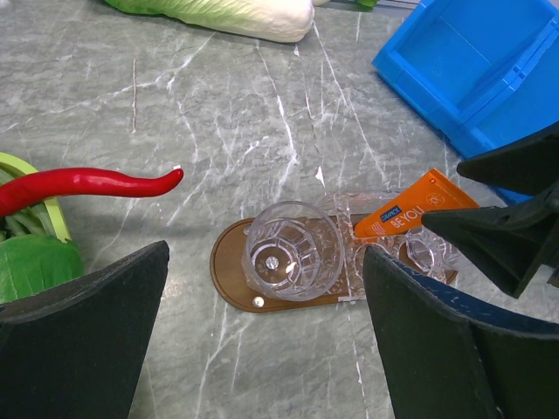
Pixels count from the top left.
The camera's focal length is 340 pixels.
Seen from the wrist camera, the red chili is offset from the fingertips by 18.8 centimeters to the left.
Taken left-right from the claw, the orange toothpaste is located 13.0 centimeters to the right.
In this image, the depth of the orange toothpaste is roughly 27.5 centimeters.
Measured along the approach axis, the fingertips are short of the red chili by 9.5 centimeters.
